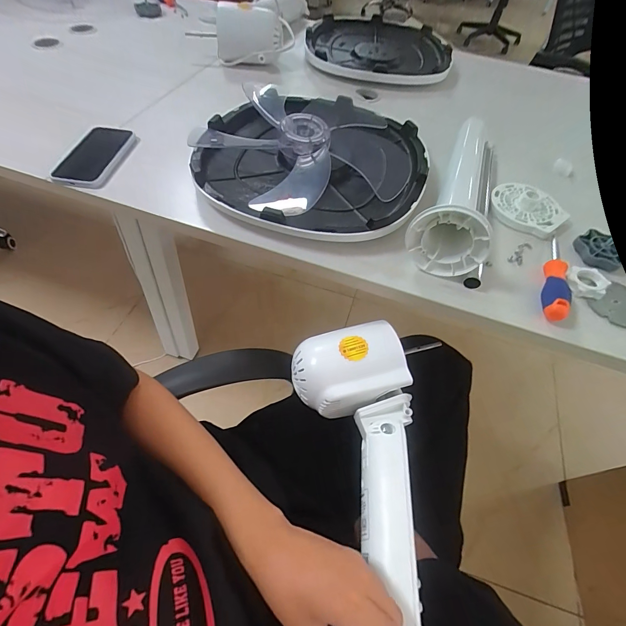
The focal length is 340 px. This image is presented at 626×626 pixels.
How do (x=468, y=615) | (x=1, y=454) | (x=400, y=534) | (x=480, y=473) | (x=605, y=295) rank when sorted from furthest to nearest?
(x=480, y=473) → (x=605, y=295) → (x=468, y=615) → (x=400, y=534) → (x=1, y=454)

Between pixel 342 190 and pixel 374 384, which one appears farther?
pixel 342 190

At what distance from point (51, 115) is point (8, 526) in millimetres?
1121

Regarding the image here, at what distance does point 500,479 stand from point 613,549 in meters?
0.278

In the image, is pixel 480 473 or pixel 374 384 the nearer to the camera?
pixel 374 384

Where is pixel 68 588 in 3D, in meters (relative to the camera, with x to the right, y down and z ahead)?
(-0.149, 0.167, 0.204)

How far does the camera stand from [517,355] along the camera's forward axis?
1335 millimetres

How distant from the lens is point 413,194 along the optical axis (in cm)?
53.2

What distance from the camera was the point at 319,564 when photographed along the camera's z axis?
0.286 meters

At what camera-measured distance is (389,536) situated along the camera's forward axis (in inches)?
13.73

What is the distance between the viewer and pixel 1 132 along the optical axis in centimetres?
98.2

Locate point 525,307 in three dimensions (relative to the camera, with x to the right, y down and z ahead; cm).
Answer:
(29.9, -0.8, 47.3)

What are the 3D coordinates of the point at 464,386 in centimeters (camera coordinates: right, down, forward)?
(24.0, 11.7, 53.3)

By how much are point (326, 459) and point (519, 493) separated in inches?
36.86

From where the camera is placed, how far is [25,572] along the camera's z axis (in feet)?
0.566

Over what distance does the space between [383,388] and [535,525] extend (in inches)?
37.96

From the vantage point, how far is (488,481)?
3.430ft

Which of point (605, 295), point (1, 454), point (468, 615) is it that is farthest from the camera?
point (605, 295)

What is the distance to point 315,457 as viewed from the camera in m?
0.462

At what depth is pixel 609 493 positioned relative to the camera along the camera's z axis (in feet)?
2.979

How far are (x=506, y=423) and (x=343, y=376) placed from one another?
101.7cm

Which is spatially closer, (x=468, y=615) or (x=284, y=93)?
(x=468, y=615)

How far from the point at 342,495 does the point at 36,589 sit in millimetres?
312
